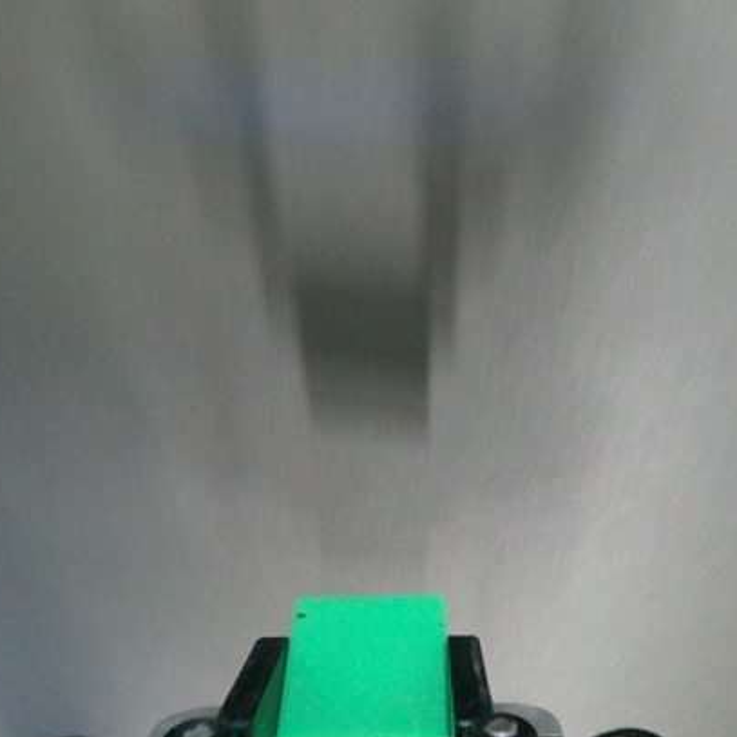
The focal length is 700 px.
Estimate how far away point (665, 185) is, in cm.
15.9
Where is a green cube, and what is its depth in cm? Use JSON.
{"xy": [366, 699], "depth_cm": 13.9}
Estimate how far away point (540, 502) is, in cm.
21.9
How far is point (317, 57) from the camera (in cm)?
15.4
